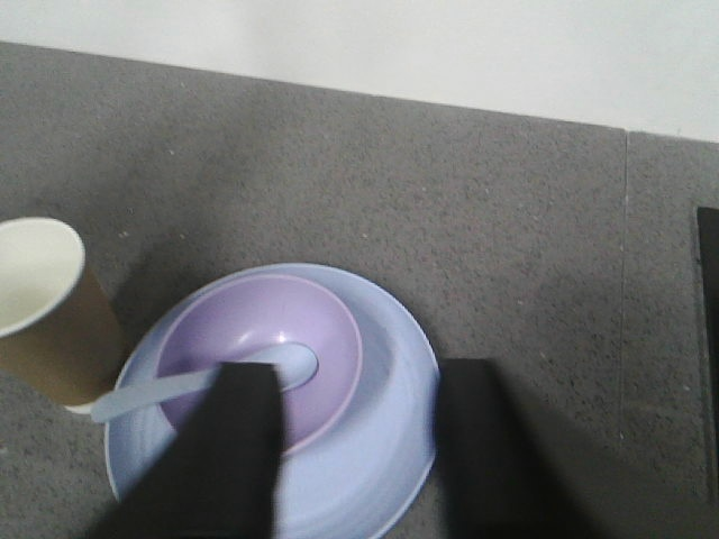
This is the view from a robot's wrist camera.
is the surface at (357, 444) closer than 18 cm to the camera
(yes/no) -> No
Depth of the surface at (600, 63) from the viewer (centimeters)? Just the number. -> 53.8
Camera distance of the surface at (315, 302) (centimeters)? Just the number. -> 39.6
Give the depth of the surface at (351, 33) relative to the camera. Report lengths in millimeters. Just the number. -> 597
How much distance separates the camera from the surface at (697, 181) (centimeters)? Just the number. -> 52.6
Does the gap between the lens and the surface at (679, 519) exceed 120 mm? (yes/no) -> No
